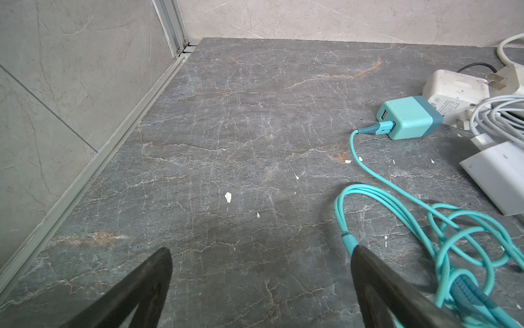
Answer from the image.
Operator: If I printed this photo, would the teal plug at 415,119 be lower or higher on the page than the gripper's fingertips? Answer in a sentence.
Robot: The teal plug at 415,119 is higher in the photo.
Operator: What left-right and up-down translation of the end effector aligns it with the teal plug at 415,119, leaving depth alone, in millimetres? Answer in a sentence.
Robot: The gripper is lined up with the teal plug at 415,119 once it moves 162 mm to the right and 34 mm up.
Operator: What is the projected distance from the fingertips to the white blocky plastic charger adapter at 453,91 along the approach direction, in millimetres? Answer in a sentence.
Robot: Along the tool axis, the white blocky plastic charger adapter at 453,91 sits beyond the tool tip by 155 mm.
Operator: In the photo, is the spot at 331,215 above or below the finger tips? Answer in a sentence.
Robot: The spot at 331,215 appears above the finger tips in the photo.
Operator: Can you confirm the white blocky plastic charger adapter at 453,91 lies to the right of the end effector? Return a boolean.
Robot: true
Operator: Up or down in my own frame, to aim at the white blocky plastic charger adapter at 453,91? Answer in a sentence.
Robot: In the camera picture, the jaws need to travel toward the white blocky plastic charger adapter at 453,91 by going up.
